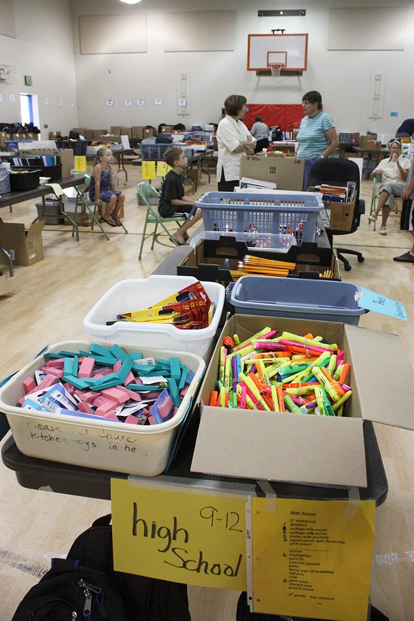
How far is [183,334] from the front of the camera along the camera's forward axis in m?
1.24

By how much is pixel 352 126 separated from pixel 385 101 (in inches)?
41.4

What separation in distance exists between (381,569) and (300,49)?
14664 millimetres

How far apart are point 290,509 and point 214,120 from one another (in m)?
15.3

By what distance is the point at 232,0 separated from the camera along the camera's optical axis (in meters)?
13.9

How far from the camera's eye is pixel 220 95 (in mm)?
14758

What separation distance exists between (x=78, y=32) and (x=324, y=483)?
1733 centimetres

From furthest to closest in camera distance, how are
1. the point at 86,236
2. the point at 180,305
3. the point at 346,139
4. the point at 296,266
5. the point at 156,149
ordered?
1. the point at 346,139
2. the point at 156,149
3. the point at 86,236
4. the point at 296,266
5. the point at 180,305

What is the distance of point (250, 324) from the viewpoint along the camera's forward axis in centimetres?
148

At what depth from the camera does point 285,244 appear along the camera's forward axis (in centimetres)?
234

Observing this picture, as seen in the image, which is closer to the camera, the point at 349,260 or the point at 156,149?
the point at 349,260

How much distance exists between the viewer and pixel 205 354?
1.30 m

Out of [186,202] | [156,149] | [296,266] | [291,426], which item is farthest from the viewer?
[156,149]

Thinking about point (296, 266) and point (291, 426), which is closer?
point (291, 426)

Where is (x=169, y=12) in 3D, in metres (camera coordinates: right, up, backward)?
(-1.07, 8.56, -14.36)

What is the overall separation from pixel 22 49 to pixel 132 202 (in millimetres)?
7179

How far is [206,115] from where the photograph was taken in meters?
15.0

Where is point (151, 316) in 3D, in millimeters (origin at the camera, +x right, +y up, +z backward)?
(-165, -17, -1495)

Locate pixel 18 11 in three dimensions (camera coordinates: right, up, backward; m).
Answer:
(-4.75, 7.55, -12.61)

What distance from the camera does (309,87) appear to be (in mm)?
14047

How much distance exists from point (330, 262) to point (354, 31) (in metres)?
13.9

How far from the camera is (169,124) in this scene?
15.3m

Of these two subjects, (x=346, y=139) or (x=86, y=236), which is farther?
(x=346, y=139)
